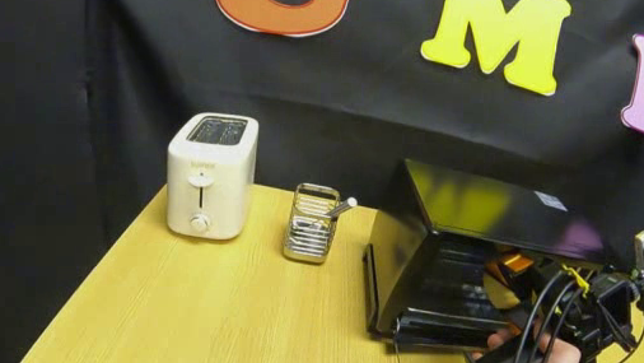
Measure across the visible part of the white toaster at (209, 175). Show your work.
Actual size ~ 11.9 cm
Endpoints: (169, 172), (252, 179)
Size in the image = sqrt((252 - 169)**2 + (179 - 172)**2) = 83 px
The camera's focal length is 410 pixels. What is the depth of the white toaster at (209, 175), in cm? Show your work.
Distance from the camera = focal length * actual size / size in the image = 410 * 11.9 / 83 = 58.8 cm
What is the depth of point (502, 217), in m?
0.437
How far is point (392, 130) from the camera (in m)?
0.809
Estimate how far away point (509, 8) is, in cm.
63.5
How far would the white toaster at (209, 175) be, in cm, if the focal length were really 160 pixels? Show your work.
Distance from the camera = focal length * actual size / size in the image = 160 * 11.9 / 83 = 22.9 cm
